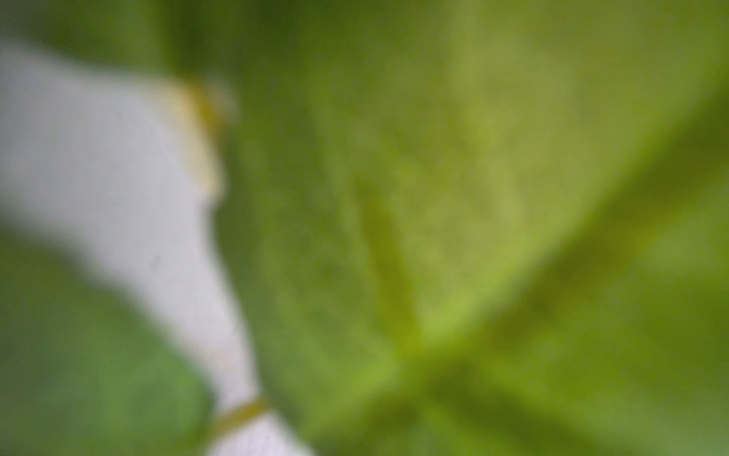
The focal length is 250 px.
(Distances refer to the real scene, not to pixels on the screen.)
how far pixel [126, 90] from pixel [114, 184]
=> 0.022 meters.
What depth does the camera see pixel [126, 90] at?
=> 0.061 meters.
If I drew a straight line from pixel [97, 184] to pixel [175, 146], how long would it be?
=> 0.019 meters.
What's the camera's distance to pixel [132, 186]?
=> 0.061 meters.
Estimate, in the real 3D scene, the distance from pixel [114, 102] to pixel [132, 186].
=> 0.018 meters.
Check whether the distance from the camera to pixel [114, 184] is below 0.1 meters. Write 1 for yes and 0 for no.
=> 1
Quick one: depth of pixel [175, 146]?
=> 0.070 meters.
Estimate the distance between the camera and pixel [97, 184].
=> 0.056 meters.
